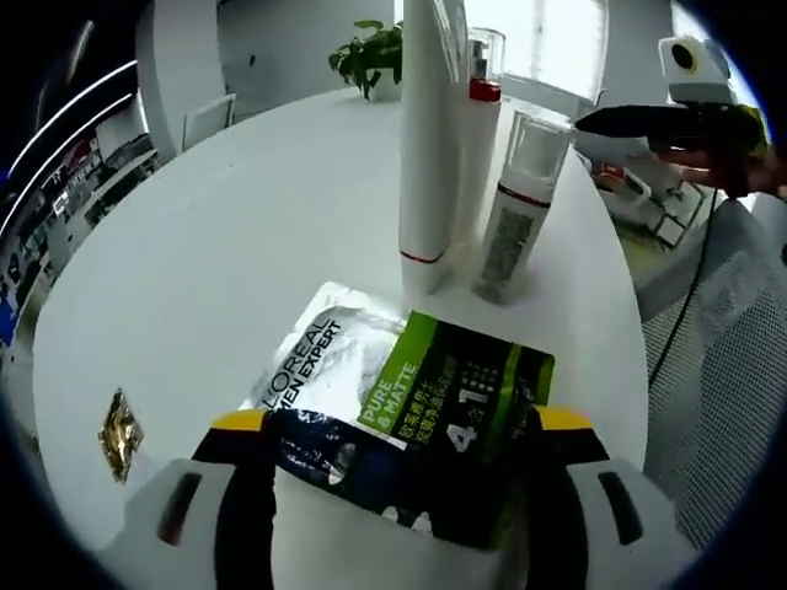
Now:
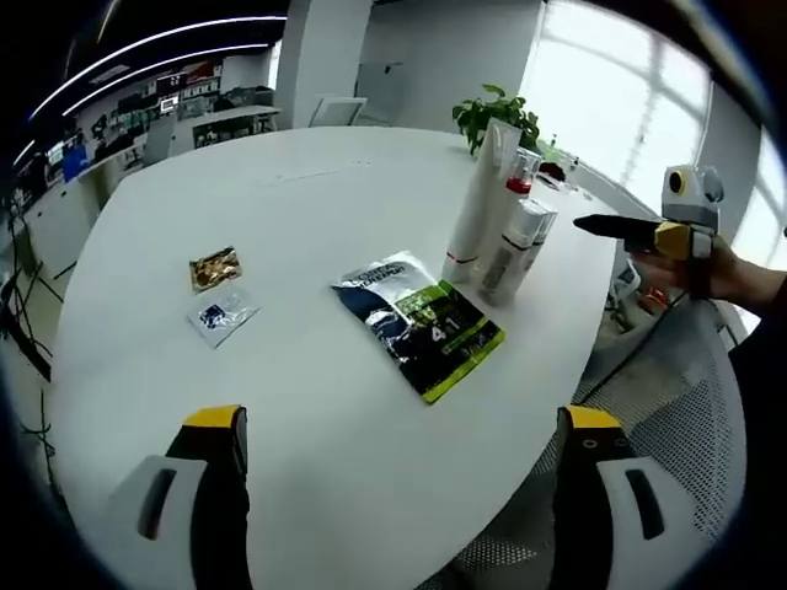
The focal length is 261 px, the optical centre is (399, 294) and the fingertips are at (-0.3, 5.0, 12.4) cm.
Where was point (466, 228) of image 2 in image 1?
[426, 202]
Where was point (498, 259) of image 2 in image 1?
[502, 232]
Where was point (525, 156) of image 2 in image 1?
[475, 38]
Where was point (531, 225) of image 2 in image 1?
[551, 153]
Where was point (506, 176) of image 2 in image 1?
[465, 78]
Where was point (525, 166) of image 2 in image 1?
[483, 52]
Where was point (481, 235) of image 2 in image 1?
[453, 199]
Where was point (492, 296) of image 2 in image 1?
[503, 292]
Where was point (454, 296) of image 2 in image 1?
[447, 336]
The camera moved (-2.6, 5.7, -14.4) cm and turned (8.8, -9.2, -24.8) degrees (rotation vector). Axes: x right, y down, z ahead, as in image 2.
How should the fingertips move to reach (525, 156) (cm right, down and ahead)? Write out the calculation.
Match in image 1: (475, 38)
Lens distortion: too large to triangulate
Estimated depth: about 23.2 cm
Right of the camera: about 13.8 cm
Down from the camera: about -15.1 cm
From the fingertips = (right, down, depth) - fingertips = (13.8, -15.1, 23.2) - (-0.3, 5.0, 12.4) = (14.1, -20.1, 10.8) cm
Between the fingers? no
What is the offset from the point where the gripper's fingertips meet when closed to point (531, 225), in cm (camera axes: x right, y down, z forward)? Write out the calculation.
Match in image 1: (551, 153)
Lens distortion: too large to triangulate
Estimated depth: about 21.9 cm
Right of the camera: about 12.6 cm
Down from the camera: about -6.5 cm
From the fingertips = (right, down, depth) - fingertips = (12.6, -6.5, 21.9) - (-0.3, 5.0, 12.4) = (12.9, -11.5, 9.5) cm
Between the fingers? no
